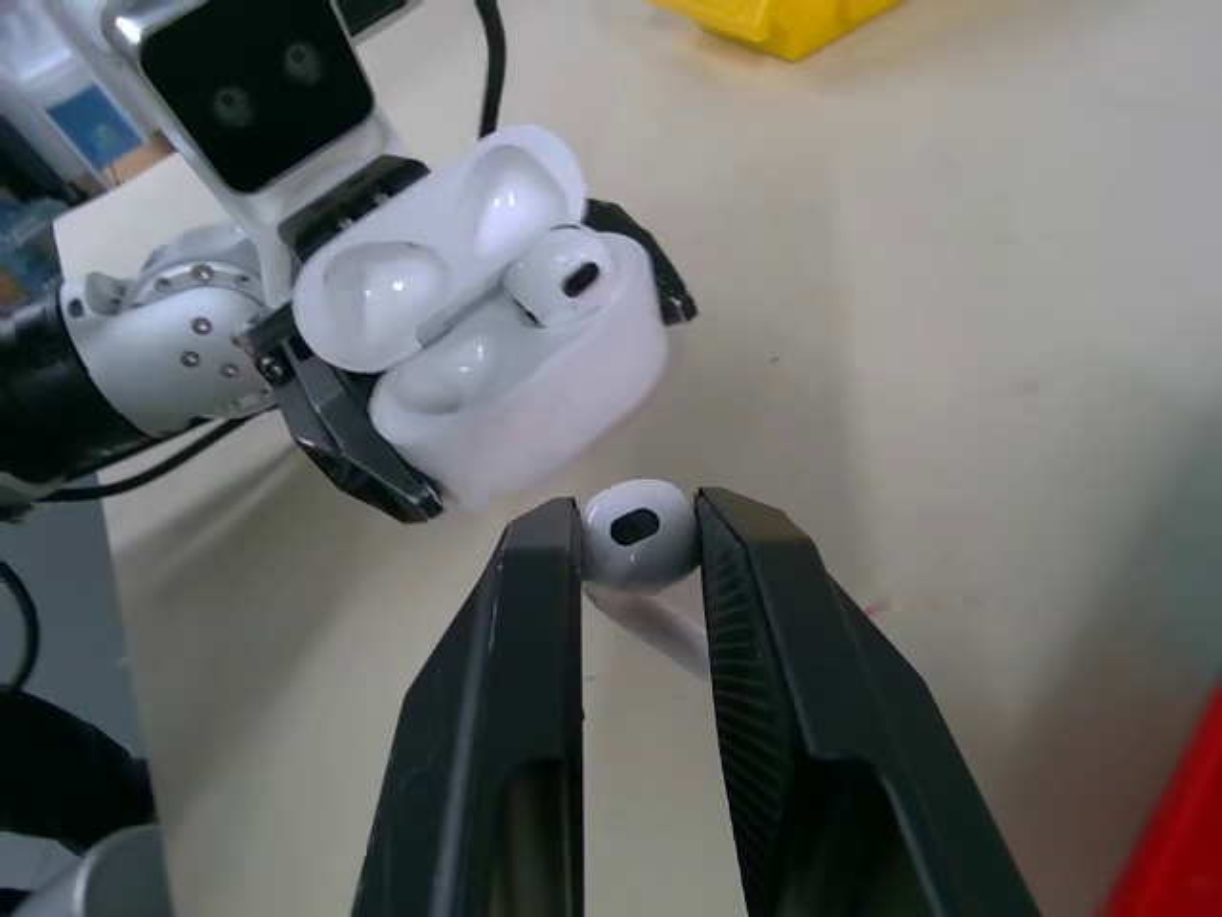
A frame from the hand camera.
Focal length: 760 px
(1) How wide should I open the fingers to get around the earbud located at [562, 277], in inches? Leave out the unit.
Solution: 0.7
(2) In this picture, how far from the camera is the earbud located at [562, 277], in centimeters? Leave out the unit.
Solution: 12.4
